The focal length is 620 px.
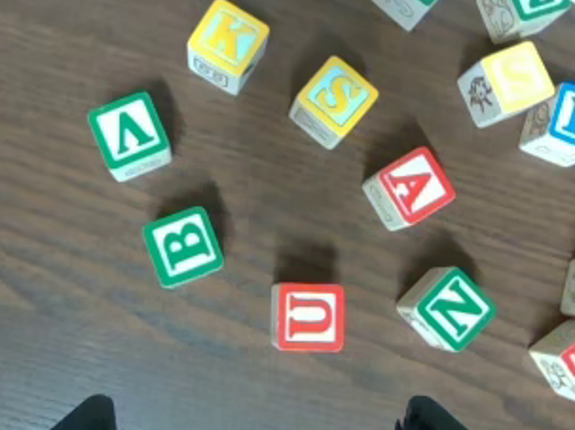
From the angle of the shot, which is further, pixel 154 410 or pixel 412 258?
pixel 412 258

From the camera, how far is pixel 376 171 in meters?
0.327

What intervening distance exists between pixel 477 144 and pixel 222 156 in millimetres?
136

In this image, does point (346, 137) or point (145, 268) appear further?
point (346, 137)

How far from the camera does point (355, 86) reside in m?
0.298

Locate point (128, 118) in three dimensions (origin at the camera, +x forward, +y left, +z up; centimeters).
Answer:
(28.2, 7.4, 4.5)

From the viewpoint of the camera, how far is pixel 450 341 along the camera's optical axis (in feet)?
0.952

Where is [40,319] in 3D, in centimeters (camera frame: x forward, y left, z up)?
(29.4, 12.1, -5.1)

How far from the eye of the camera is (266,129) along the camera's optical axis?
12.65 inches

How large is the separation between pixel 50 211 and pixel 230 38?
12.3 centimetres

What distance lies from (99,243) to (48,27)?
0.116 meters

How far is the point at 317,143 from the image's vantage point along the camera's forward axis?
324mm

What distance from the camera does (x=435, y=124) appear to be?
33.5 centimetres

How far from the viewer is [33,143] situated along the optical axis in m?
0.304

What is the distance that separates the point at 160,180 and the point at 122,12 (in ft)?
0.303

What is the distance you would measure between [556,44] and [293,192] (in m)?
0.172

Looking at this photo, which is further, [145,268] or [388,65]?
[388,65]

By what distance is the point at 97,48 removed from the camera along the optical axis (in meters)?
0.315

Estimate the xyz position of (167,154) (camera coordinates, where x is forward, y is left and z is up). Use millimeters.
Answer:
(293, 57, 29)

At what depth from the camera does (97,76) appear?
1.026 feet

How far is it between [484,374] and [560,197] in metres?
0.103
